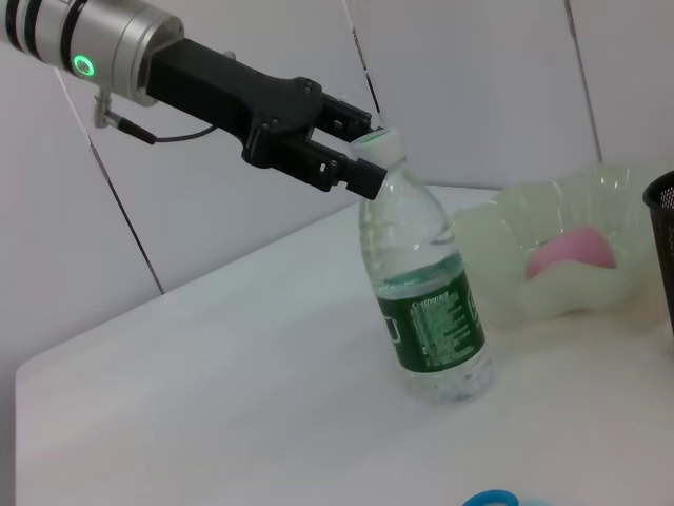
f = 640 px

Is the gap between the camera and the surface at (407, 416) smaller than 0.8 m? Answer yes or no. yes
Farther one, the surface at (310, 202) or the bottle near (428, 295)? surface at (310, 202)
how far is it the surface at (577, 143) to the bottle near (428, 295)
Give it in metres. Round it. 0.36
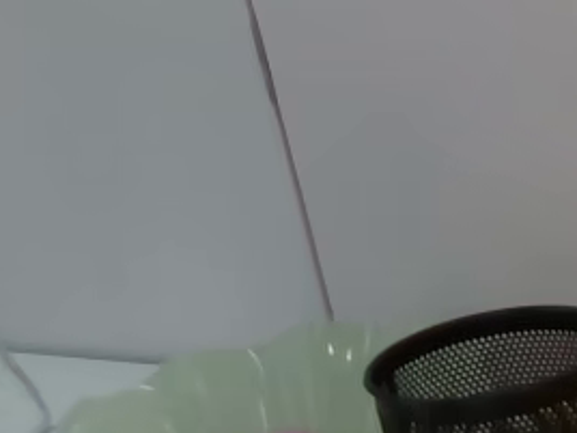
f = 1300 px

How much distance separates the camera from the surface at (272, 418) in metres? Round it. 0.66
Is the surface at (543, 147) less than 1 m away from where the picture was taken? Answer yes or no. yes
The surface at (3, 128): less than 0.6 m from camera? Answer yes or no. no
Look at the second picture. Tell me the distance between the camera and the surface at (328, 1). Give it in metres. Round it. 0.67
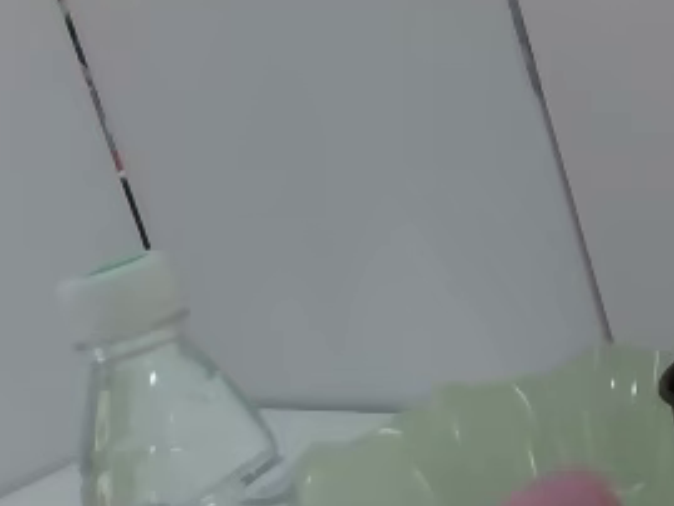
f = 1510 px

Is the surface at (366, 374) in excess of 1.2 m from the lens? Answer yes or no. no
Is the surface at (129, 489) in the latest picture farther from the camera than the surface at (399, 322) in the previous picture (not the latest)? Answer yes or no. no
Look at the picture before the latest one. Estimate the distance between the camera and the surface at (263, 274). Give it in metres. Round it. 0.78
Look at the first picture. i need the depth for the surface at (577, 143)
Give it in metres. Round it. 0.66
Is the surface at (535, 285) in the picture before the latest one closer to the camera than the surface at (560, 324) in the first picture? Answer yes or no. no
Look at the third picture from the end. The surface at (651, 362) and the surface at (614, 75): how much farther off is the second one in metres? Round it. 0.20
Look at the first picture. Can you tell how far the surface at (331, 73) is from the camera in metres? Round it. 0.94
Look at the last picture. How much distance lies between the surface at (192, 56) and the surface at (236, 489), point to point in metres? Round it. 0.54
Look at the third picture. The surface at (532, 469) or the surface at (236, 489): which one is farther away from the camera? surface at (532, 469)
